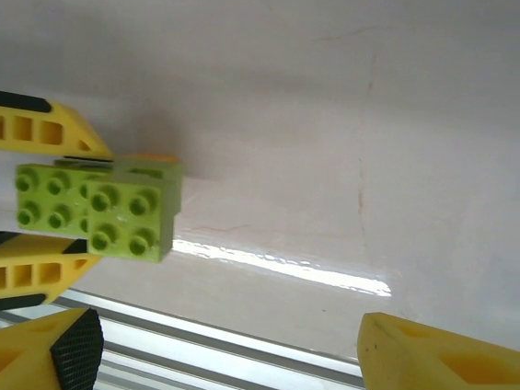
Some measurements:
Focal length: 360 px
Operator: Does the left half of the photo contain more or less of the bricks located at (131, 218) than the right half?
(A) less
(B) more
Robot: (B) more
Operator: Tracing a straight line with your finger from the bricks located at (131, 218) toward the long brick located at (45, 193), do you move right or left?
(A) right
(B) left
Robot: (B) left
